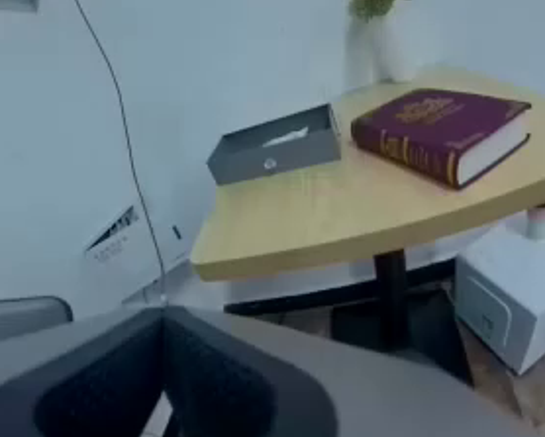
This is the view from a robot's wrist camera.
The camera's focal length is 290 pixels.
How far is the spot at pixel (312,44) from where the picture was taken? Around 762 mm.
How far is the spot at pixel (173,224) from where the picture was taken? Around 850 mm.
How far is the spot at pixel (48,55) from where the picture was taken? Around 650 mm.
